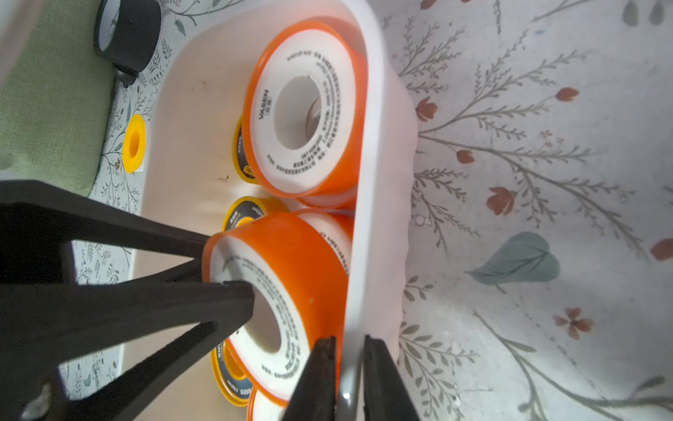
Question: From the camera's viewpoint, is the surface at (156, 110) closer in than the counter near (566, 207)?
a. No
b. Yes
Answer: a

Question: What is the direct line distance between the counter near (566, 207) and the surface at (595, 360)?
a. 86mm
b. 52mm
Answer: b

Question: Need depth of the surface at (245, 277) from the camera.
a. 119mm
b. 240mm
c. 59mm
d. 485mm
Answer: a

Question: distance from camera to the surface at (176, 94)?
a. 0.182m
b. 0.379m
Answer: a

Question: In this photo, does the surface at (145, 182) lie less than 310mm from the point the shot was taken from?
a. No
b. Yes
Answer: b

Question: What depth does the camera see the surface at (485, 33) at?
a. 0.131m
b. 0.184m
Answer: a

